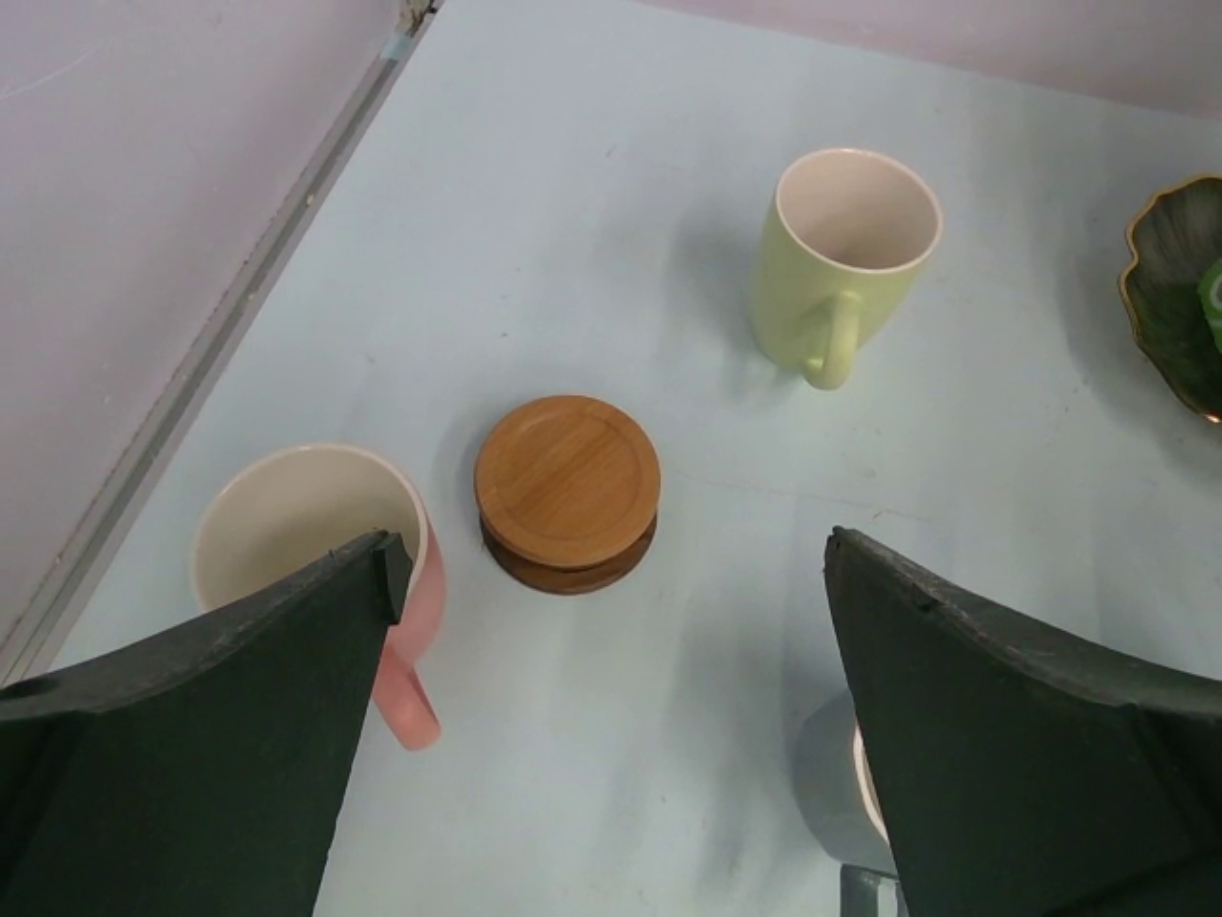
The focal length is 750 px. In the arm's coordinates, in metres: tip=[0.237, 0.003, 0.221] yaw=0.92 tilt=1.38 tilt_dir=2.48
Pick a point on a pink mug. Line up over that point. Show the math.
Pink mug: pixel (302, 501)
Where the gripper would land: (594, 730)
Error right in the picture ≈ -0.117 m
Error up in the picture ≈ 0.074 m
Picture right, in the arm's axes = (cos(yaw), sin(yaw)) = (cos(0.92), sin(0.92)) = (0.606, 0.796)
Picture up, in the arm's axes = (-sin(yaw), cos(yaw)) = (-0.796, 0.606)
Move = error right × picture right + error up × picture up = -0.117 × (0.606, 0.796) + 0.074 × (-0.796, 0.606) = (-0.130, -0.048) m
New position = tip + move = (0.237, 0.003) + (-0.130, -0.048) = (0.107, -0.045) m
Distance to move = √((-0.130)² + (-0.048)²) = 0.139 m
Lined up already (within 0.02 m)? 0.139 ≥ 0.02, so no
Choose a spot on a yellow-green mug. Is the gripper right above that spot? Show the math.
Yellow-green mug: pixel (854, 218)
Where the gripper would land: (594, 730)
Error right in the picture ≈ 0.137 m
Error up in the picture ≈ 0.248 m
Picture right, in the arm's axes = (cos(yaw), sin(yaw)) = (cos(0.92), sin(0.92)) = (0.606, 0.796)
Picture up, in the arm's axes = (-sin(yaw), cos(yaw)) = (-0.796, 0.606)
Move = error right × picture right + error up × picture up = 0.137 × (0.606, 0.796) + 0.248 × (-0.796, 0.606) = (-0.114, 0.259) m
New position = tip + move = (0.237, 0.003) + (-0.114, 0.259) = (0.123, 0.262) m
Distance to move = √((-0.114)² + 0.259²) = 0.283 m
Lined up (within 0.02 m)? 0.283 ≥ 0.02, so no
